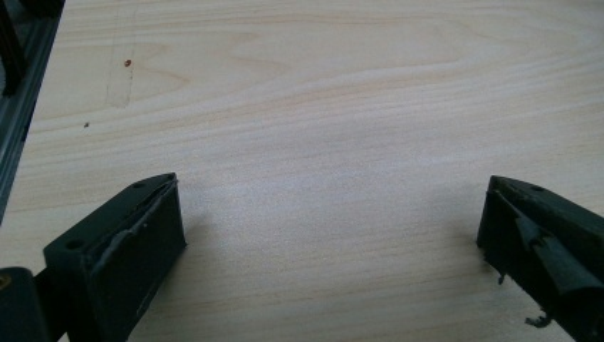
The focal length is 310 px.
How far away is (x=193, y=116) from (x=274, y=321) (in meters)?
0.08

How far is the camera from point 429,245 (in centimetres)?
9.6

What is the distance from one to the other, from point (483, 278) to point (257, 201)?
0.241ft

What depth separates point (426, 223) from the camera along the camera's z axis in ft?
0.33

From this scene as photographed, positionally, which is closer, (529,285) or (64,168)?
(529,285)

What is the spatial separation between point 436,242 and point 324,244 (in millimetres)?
35

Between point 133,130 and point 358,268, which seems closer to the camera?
point 358,268

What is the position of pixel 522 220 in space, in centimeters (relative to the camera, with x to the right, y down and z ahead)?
(5.1, 1.1, 7.1)

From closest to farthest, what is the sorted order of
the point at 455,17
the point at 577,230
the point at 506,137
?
the point at 577,230 → the point at 506,137 → the point at 455,17

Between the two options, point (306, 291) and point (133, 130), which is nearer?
point (306, 291)

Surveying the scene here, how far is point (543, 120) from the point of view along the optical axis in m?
0.12

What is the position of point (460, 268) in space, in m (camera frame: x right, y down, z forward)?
(0.048, 0.029, 0.093)

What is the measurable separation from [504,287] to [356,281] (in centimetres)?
4.4

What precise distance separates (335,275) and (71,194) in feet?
0.30

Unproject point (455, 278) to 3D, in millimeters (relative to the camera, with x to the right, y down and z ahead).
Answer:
(46, 32, 92)

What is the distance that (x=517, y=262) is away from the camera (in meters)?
0.07

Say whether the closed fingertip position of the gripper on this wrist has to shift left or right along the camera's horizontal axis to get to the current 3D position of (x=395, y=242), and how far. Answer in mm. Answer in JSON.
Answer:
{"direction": "right", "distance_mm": 20}

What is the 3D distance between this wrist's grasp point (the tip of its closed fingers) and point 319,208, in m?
0.01

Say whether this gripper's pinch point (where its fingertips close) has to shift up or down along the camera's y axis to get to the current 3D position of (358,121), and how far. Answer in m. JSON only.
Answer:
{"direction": "up", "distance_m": 0.026}

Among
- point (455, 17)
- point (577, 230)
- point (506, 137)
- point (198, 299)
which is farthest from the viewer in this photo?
point (455, 17)

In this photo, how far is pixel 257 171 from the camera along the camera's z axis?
0.11 meters

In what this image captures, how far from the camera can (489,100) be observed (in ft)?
0.40

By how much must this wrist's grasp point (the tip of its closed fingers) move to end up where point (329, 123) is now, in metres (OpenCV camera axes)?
(0.001, -0.026, 0.003)

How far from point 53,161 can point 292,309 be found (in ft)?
0.32

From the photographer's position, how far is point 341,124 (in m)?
0.12

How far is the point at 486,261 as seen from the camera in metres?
0.09

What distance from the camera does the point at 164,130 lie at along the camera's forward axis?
0.12m
